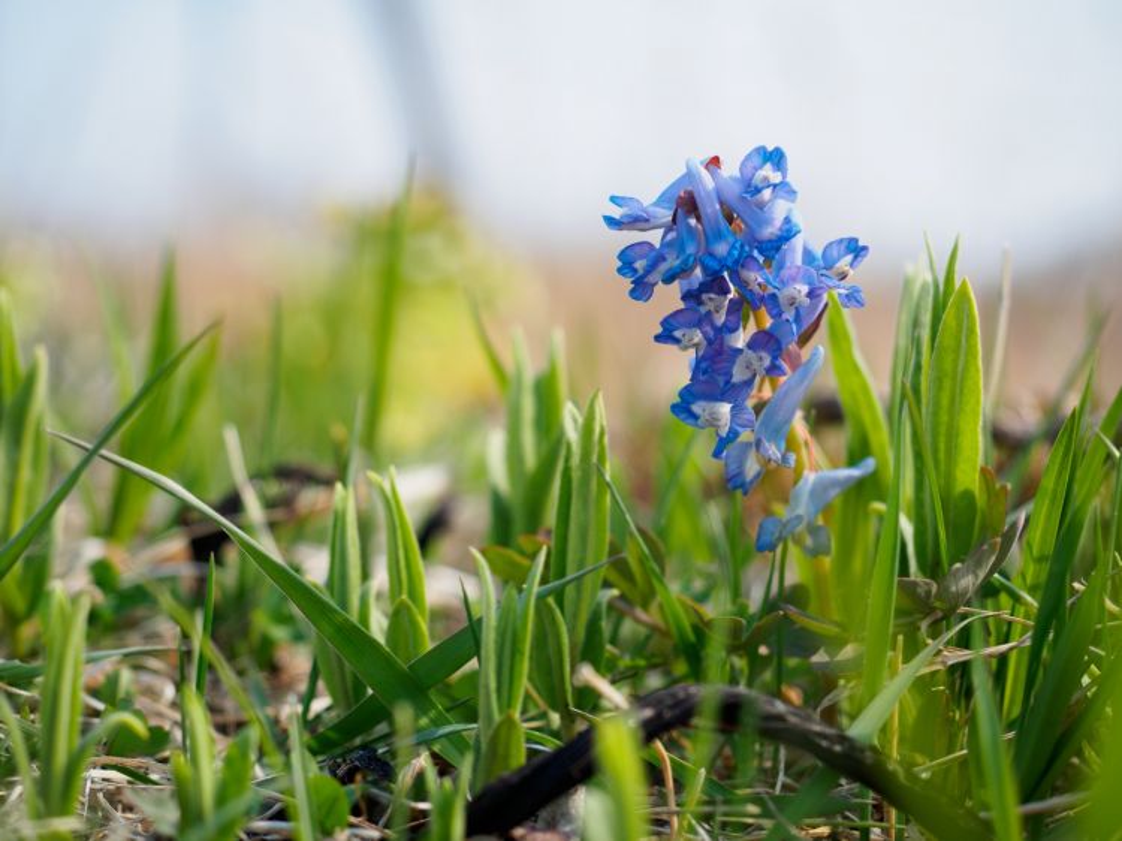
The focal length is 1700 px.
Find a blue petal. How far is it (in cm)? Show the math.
Location: (784, 407)
Opposite edges: (760, 452), (820, 346)
Apparent span = √((820 - 760)² + (452 - 346)²) = 122 px
Real span ≈ 1.6 cm
Distance = focal length × real span / apparent span = 1700 × 1.6 / 122 = 22.3 cm
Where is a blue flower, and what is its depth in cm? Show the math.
Location: (771, 430)
Opposite edges: (733, 490), (822, 349)
Apparent span = √((822 - 733)² + (490 - 349)²) = 167 px
Real span ≈ 2.2 cm
Distance = focal length × real span / apparent span = 1700 × 2.2 / 167 = 22.4 cm
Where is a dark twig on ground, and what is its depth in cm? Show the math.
Location: (732, 716)
Opposite edges: (485, 787), (988, 828)
Apparent span = √((988 - 485)² + (828 - 787)²) = 505 px
Real span ≈ 5.7 cm
Distance = focal length × real span / apparent span = 1700 × 5.7 / 505 = 19.2 cm
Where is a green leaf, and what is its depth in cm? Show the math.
Location: (316, 612)
Opposite edges: (59, 436), (466, 741)
Apparent span = √((466 - 59)² + (741 - 436)²) = 509 px
Real span ≈ 6.6 cm
Distance = focal length × real span / apparent span = 1700 × 6.6 / 509 = 22.0 cm
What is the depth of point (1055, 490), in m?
0.228
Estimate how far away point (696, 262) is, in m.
0.220
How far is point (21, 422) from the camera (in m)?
0.290
